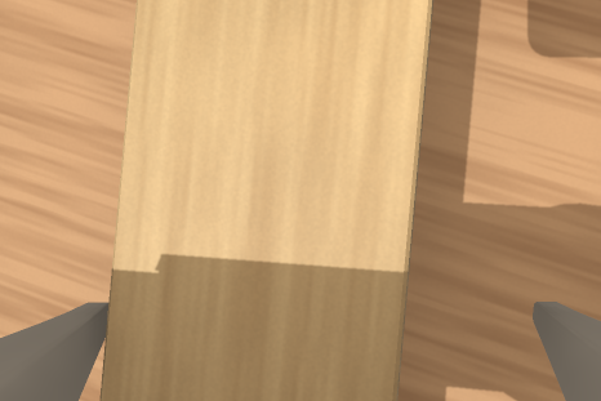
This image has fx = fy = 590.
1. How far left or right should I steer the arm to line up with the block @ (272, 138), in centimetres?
Left 0.9 centimeters
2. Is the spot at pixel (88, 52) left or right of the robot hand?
Left
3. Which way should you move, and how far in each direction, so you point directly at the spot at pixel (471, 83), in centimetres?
Right 3.6 centimeters and up 4.4 centimeters
